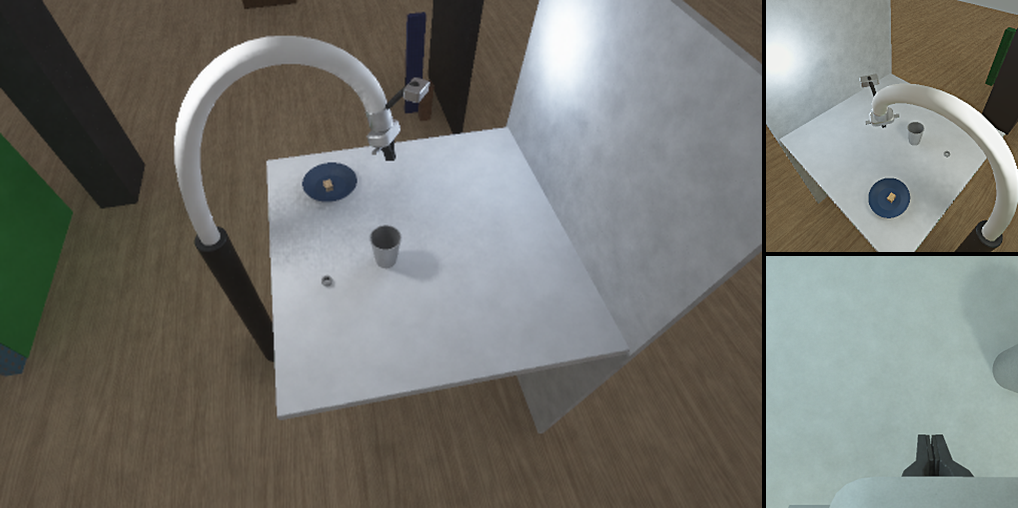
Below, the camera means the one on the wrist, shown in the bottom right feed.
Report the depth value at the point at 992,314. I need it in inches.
Approx. 15.3in
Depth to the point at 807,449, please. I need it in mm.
Approx. 375mm
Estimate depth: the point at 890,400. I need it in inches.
Approx. 15.0in
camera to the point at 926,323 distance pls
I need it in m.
Approx. 0.384m
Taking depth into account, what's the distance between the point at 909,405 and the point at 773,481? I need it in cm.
Approx. 19.8cm
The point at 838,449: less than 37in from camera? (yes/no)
Yes
